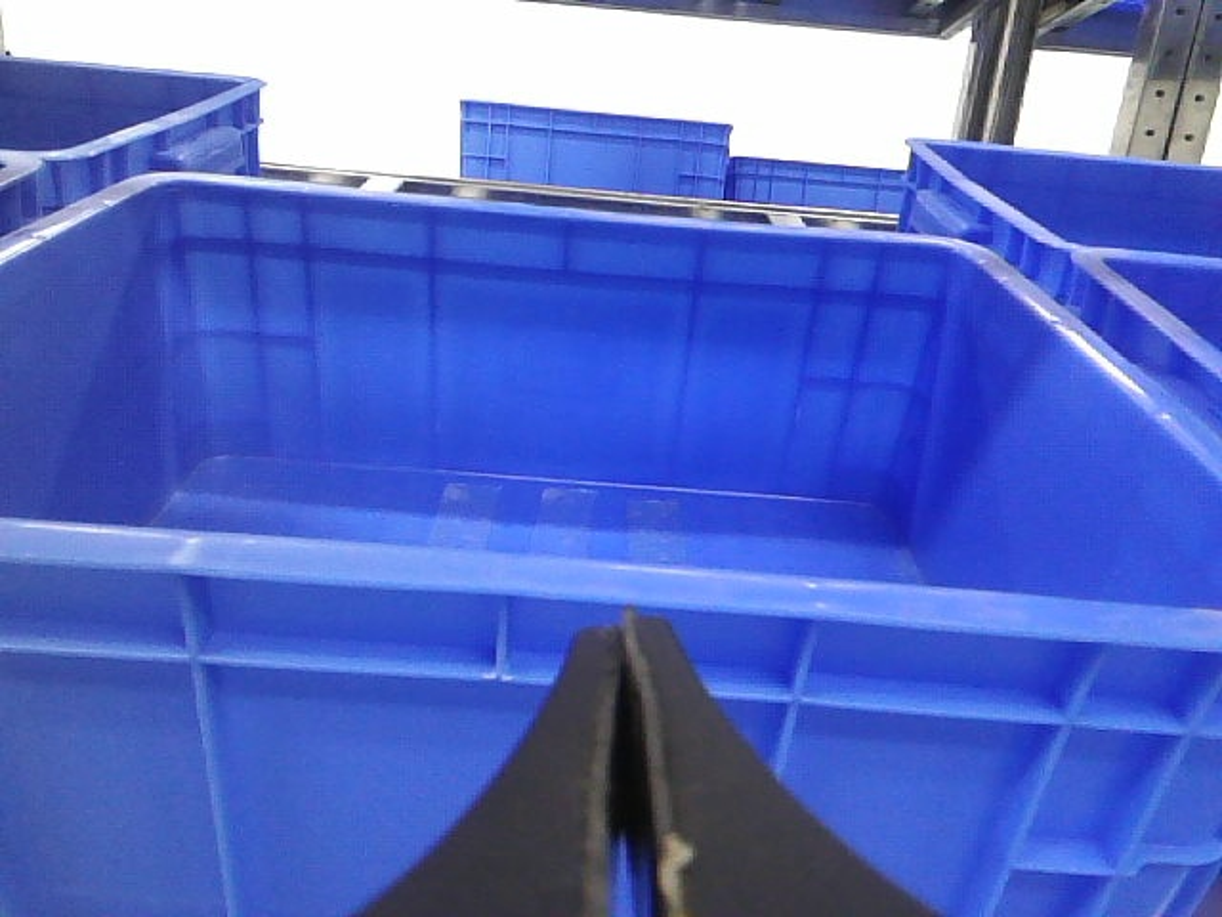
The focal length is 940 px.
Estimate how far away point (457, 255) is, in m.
0.485
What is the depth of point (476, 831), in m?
0.073
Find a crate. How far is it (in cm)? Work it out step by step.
Location: (510, 142)
Endpoints: (461, 138), (725, 162)
Apparent size = √((725 − 461)² + (162 − 138)²) = 265 px
True size ≈ 43.4 cm
Distance = focal length × true size ÷ apparent size = 940 × 43.4 ÷ 265 = 153.9 cm
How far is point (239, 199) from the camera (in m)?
0.475
